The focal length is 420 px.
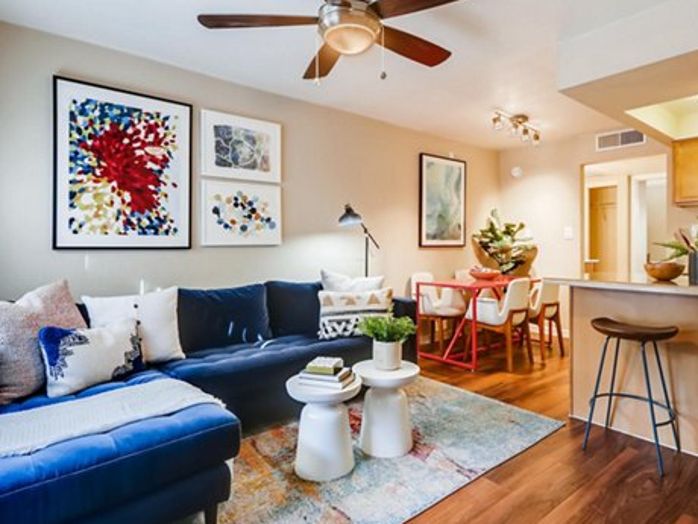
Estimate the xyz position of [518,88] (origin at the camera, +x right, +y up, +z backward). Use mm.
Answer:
(1422, 1451, -3374)

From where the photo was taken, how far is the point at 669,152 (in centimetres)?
394

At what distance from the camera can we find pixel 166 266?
126 inches

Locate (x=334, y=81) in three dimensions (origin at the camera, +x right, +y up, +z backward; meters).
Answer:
(-0.11, 1.45, -3.35)

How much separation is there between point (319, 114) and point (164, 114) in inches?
54.5

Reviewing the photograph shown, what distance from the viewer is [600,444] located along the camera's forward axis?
2.43 metres

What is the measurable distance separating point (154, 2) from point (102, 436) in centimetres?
217

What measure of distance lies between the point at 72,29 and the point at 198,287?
1.84m

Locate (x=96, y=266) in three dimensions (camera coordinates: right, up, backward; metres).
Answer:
(-1.67, -0.03, -2.94)

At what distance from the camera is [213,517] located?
1.81m

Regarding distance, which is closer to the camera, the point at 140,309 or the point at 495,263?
the point at 140,309

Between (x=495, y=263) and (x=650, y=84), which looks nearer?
(x=650, y=84)

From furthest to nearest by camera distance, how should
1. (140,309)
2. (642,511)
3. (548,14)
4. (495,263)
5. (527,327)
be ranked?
(495,263), (527,327), (140,309), (548,14), (642,511)

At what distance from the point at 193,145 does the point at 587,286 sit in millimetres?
3012

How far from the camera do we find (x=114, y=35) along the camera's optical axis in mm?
2752

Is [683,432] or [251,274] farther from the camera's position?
[251,274]

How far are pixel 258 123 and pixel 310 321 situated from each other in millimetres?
1707

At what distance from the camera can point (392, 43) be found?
7.09 feet

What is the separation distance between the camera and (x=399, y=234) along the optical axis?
4.68 meters

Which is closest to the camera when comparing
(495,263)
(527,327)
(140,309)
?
(140,309)

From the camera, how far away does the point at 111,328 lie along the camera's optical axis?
242 cm

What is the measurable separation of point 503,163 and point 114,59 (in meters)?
4.60

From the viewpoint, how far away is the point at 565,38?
8.08 feet
